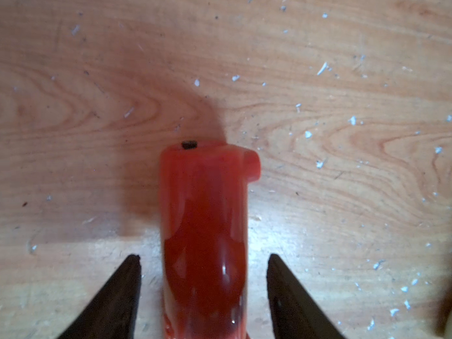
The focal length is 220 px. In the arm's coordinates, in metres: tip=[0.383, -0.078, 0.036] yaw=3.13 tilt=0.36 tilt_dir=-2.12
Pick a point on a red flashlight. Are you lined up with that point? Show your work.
Red flashlight: at (203, 223)
Spot straight below the gripper: (202, 264)
Offset right in the picture ~ -0.002 m
Offset up in the picture ~ 0.027 m
Picture right, in the arm's axes = (cos(yaw), sin(yaw)) = (cos(3.13), sin(3.13)) = (-1.000, 0.012)
Picture up, in the arm's axes = (-sin(yaw), cos(yaw)) = (-0.012, -1.000)
Move = offset right * picture right + offset up * picture up = -0.002 * (-1.000, 0.012) + 0.027 * (-0.012, -1.000) = (0.002, -0.027) m
Target = tip + move = (0.383, -0.078) + (0.002, -0.027) = (0.385, -0.105) m
Distance to move = sqrt(0.002**2 + (-0.027)**2) = 0.027 m
Lined up (within 0.02 m)? 0.027 >= 0.02, so no
